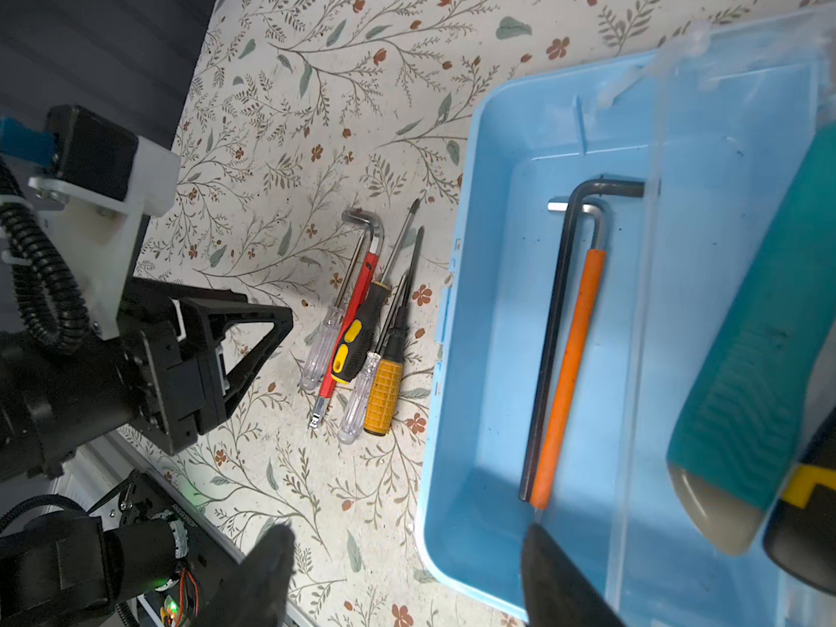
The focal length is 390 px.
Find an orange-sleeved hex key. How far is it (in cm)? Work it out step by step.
Pixel: (571, 373)
Opposite edges: (545, 508), (598, 206)
Size in pixels = √((598 − 545)² + (508 − 206)²) = 307 px
True size ≈ 18.5 cm
Distance from the camera = focal length × true size ÷ size in pixels = 390 × 18.5 ÷ 307 = 23.5 cm
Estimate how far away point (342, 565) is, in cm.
31.8
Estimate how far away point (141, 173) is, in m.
0.179
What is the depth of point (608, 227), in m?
0.255
